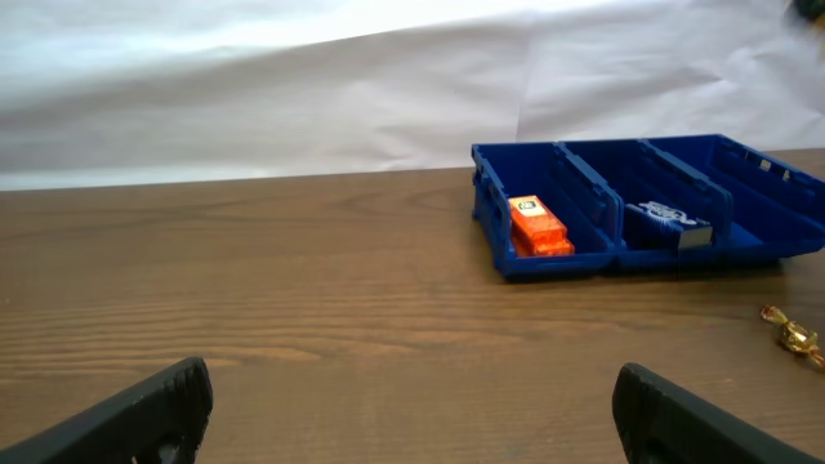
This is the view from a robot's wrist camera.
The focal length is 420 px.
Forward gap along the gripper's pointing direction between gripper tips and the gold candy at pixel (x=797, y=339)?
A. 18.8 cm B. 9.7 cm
A

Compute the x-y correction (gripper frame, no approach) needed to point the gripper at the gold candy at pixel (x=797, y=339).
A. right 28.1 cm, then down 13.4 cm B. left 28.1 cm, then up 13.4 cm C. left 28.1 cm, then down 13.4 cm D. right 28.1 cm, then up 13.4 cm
A

